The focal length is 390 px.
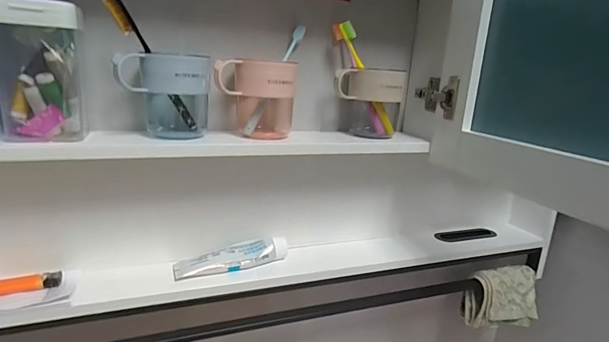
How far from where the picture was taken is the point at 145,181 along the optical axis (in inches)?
24.73

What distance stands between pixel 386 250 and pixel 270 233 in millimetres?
207

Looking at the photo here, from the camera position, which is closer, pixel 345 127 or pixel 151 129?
pixel 151 129

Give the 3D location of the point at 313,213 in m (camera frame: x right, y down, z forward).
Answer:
(0.016, 0.077, 0.696)

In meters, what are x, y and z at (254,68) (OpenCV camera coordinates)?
(-0.064, -0.130, 0.495)

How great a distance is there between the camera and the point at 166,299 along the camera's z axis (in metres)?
0.54

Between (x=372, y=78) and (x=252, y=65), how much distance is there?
0.596ft

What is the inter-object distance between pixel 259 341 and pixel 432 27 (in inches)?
26.31

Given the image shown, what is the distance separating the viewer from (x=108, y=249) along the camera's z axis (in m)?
0.60

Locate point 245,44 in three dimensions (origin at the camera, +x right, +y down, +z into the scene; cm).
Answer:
(-9.8, -21.2, 65.1)

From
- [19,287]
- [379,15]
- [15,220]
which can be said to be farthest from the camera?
[379,15]

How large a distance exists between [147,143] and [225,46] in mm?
250

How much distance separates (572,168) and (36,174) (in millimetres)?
660

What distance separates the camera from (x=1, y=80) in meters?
0.42

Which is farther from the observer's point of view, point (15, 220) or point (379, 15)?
point (379, 15)

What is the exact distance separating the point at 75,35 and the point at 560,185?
21.34 inches

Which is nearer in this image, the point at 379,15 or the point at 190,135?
the point at 190,135

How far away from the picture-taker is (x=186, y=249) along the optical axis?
63.8 centimetres

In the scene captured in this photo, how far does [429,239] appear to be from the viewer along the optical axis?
71.0 cm

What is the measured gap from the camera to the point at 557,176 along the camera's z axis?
40.5cm

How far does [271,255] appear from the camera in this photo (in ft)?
1.93

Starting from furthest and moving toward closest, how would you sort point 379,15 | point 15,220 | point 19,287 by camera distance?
point 379,15, point 15,220, point 19,287

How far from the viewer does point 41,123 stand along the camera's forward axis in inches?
16.86
